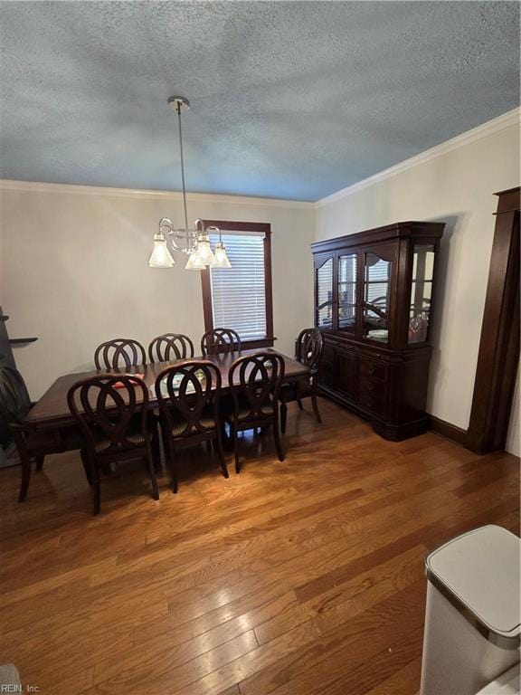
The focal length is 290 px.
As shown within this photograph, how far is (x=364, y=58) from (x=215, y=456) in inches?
112

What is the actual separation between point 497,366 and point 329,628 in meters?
2.14

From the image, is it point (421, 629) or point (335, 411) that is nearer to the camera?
point (421, 629)

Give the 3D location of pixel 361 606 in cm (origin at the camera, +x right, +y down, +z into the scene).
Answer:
(48, 124, 139)

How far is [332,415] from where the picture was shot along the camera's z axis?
3254 millimetres

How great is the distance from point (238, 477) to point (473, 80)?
298cm

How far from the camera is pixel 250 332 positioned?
13.7 feet

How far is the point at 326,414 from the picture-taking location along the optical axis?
3.28 metres

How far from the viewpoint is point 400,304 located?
2.51 metres

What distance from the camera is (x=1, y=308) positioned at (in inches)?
116

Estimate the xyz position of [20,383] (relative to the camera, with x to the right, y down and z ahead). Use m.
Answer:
(-1.95, 0.29, 2.36)

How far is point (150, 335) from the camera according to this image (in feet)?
12.0

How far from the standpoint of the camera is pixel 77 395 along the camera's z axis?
2.18 m

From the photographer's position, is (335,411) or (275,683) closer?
(275,683)

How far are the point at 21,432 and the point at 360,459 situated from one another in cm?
258

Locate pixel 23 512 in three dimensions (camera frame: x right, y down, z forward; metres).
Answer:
(-1.65, 1.15, 2.03)

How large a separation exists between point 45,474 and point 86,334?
1.57 meters

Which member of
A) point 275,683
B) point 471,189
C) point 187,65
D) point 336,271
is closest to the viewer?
point 275,683

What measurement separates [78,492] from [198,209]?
3.23m

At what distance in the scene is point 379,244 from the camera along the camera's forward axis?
2641 mm

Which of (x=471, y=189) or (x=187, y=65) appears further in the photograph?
(x=471, y=189)

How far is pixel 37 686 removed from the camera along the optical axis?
3.76 feet

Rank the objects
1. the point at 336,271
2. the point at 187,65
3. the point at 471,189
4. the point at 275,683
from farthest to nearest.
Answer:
the point at 336,271 → the point at 471,189 → the point at 187,65 → the point at 275,683
